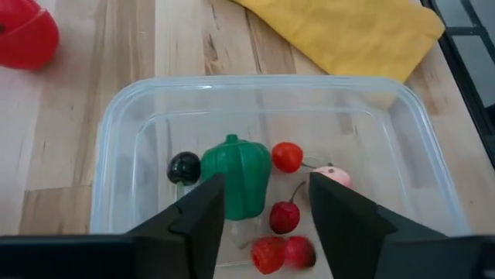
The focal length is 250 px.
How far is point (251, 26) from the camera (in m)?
0.256
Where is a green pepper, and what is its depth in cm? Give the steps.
Position in the image: (236, 177)
Edge pixels: (201, 171), (267, 184)
Span in the image = √((267 - 201)² + (184 - 171)²) = 67 px
Physical span ≈ 4.5 cm
Depth = focal length · physical span / span in the image = 250 · 4.5 / 67 = 16.8 cm
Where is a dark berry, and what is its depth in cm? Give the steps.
Position in the image: (184, 166)
Edge pixels: (184, 152), (184, 185)
Span in the image = 185 - 152 = 33 px
Physical span ≈ 2.4 cm
Depth = focal length · physical span / span in the image = 250 · 2.4 / 33 = 18.2 cm
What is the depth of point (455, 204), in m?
0.127
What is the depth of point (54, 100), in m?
0.200
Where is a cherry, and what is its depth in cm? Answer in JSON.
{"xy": [285, 217], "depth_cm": 17.9}
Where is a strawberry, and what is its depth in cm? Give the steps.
Position in the image: (268, 254)
Edge pixels: (250, 255), (284, 255)
Span in the image = 284 - 250 = 34 px
Physical span ≈ 2.2 cm
Depth = focal length · physical span / span in the image = 250 · 2.2 / 34 = 16.2 cm
